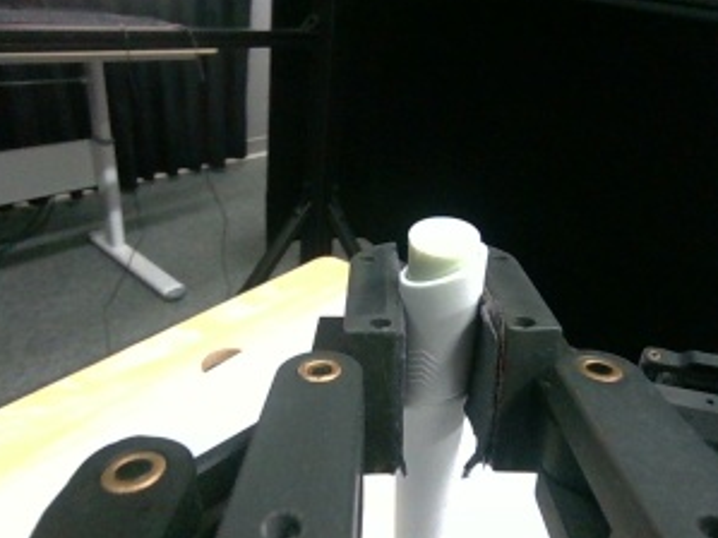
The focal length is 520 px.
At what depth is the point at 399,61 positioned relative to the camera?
1.27m

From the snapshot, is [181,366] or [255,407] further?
[181,366]

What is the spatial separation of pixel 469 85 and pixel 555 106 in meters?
0.21

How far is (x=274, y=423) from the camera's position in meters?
0.06

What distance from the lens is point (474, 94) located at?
3.838 feet

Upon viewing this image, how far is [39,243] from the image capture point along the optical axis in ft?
6.05

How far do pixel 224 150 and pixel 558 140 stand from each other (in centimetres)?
185.9

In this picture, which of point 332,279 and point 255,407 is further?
point 332,279

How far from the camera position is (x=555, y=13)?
3.299ft

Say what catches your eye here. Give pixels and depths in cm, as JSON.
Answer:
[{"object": "peg", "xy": [445, 255], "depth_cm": 8.6}]

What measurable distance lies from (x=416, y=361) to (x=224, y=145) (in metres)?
2.62

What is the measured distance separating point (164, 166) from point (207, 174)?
230mm

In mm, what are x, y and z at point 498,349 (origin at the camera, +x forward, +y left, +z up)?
(80, -21, -12)

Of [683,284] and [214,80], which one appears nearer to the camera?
[683,284]

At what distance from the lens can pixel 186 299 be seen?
163.6 centimetres

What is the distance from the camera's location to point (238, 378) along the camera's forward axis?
1.536 feet

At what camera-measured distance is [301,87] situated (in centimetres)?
143.8

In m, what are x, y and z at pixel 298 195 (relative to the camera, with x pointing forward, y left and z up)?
(1.598, 0.181, 0.223)
